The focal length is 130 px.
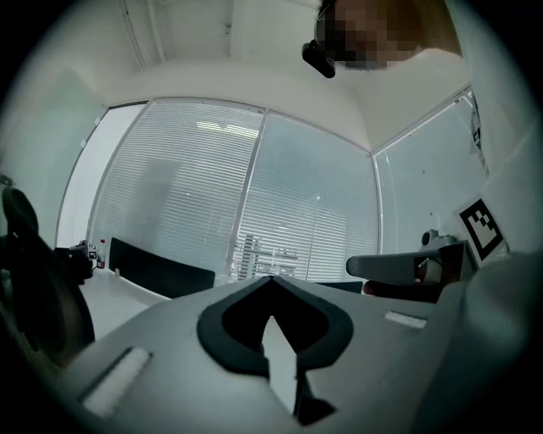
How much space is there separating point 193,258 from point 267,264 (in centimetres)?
45.1

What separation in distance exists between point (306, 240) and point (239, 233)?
436 mm

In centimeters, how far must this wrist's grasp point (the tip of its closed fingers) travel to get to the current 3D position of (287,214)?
73.0

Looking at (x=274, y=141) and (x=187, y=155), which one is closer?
(x=187, y=155)

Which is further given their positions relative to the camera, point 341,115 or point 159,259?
point 341,115

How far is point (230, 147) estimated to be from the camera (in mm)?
833

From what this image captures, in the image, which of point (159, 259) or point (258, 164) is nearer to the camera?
point (159, 259)

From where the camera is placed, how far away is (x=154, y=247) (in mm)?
618

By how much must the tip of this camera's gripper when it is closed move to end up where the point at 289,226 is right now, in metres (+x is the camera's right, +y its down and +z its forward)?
(0.106, 0.024, 0.711)

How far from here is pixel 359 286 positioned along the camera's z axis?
79.5 centimetres

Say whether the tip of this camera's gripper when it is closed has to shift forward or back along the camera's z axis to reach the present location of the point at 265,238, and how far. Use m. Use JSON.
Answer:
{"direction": "forward", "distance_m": 0.669}

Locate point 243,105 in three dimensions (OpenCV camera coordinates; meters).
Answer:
(-0.256, -0.965, 0.911)

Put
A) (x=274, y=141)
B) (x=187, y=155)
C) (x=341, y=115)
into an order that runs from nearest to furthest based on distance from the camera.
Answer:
1. (x=187, y=155)
2. (x=274, y=141)
3. (x=341, y=115)

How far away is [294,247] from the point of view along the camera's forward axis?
80.3 cm

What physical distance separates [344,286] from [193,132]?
1.59m

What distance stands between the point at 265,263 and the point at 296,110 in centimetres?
130.4

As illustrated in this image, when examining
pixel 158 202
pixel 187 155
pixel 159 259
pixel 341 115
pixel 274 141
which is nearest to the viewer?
pixel 159 259

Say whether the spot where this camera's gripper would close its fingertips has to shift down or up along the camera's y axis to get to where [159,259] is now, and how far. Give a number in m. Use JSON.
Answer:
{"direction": "down", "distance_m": 0.208}

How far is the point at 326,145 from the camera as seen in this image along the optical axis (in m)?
1.01

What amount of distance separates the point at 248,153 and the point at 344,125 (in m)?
1.04

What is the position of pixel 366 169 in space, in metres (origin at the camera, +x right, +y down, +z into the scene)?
(0.952, -0.452, 1.077)

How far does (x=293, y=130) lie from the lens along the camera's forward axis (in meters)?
0.97

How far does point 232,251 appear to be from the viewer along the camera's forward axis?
2.371ft

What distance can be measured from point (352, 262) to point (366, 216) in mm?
1120

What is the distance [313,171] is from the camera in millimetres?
931

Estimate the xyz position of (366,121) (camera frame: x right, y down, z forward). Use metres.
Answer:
(1.051, -1.037, 1.037)

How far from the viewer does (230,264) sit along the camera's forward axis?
0.70 meters
